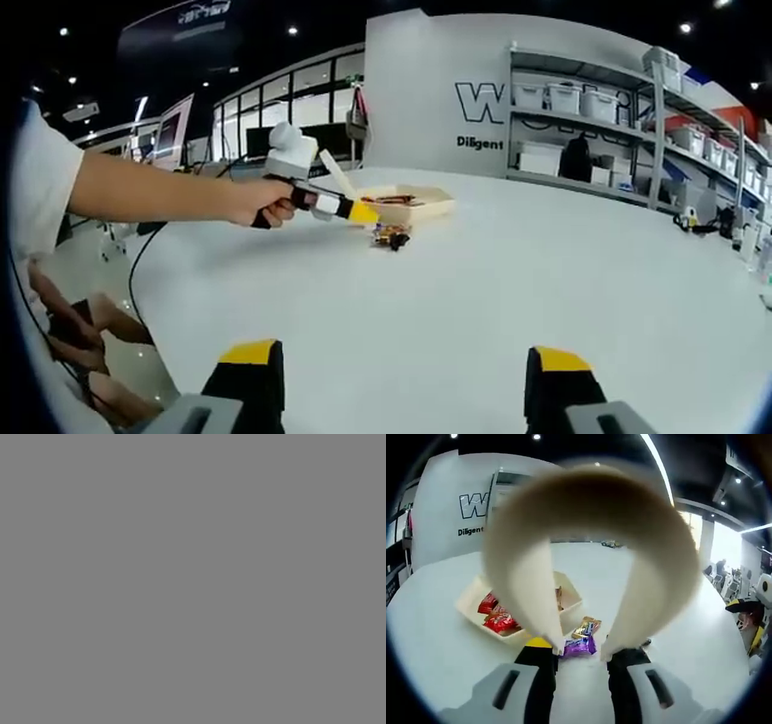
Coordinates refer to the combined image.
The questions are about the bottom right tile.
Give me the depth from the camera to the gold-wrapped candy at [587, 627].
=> Maybe 16 cm.
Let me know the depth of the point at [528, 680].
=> Estimated at 4 cm.
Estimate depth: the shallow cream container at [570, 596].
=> Depth: 19 cm.
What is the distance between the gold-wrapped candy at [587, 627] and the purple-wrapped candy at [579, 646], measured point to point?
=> I'd say 4 cm.
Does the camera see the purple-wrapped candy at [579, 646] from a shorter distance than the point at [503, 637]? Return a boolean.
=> False
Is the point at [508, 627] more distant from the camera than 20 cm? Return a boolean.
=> False
